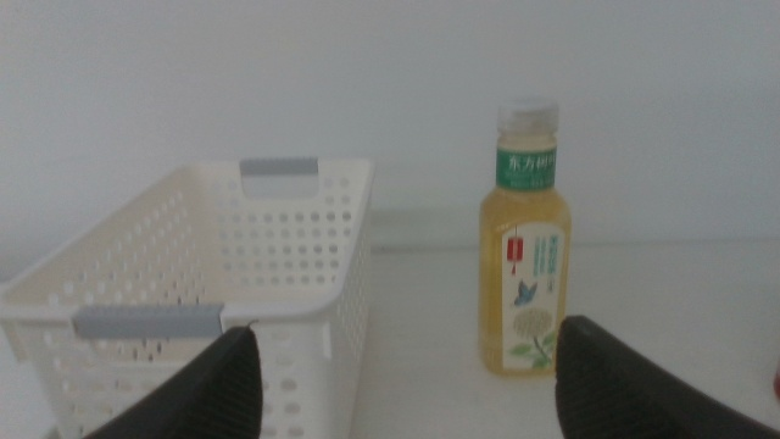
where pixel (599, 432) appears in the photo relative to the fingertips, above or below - Below
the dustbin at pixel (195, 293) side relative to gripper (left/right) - Left
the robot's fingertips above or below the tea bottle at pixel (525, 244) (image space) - Below
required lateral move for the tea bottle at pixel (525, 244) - Right
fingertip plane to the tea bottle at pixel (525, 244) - 24.2 cm
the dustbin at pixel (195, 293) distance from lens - 52.1 cm
